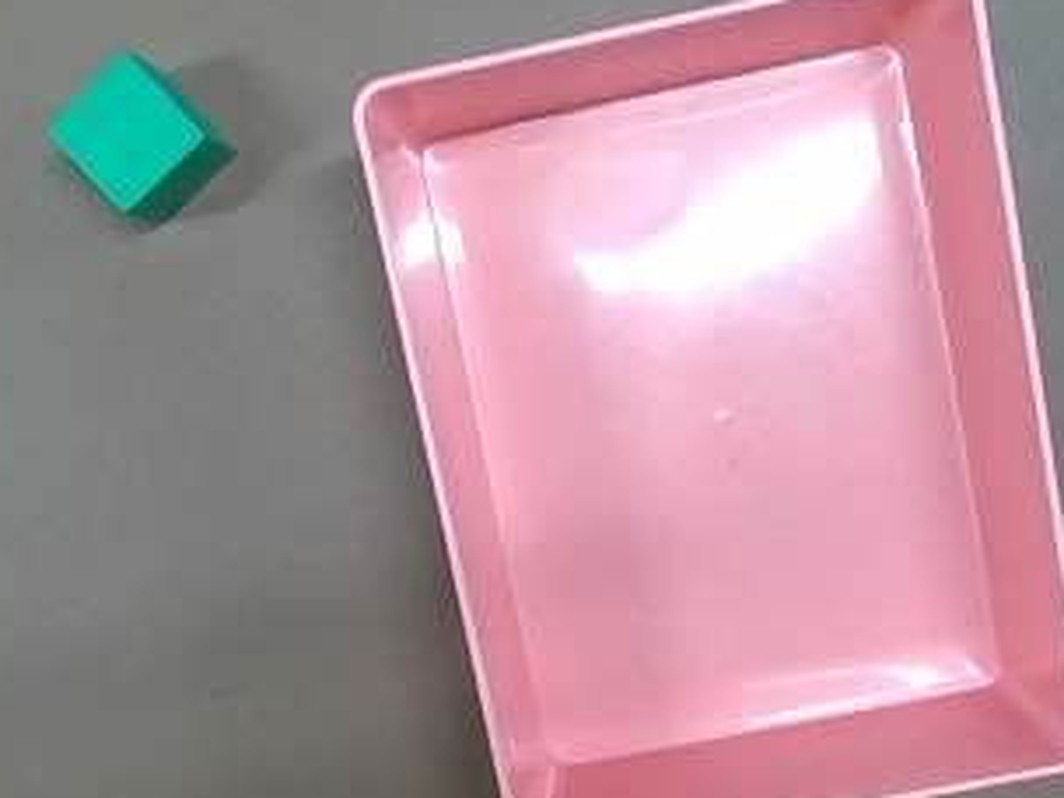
Q1. Suppose the right arm holds the green cube @ [148, 148] and the left arm holds the pink tray @ [708, 278], each across its width. Which arm has its fingers closer together, left arm or right arm?
A1. right arm

Q2. Is the arm more likely to bump nearby things while moving the green cube @ [148, 148] than while moving the pink tray @ [708, 278]?
A2. no

Q3. Rotate the picture 90 degrees clockwise: which edge, bottom or top, is the pink tray @ [708, 278] now closer to?
A3. bottom

Q4. To centre the green cube @ [148, 148] in a zoomed-in view, which direction should the view window pan, left or right?
A4. left

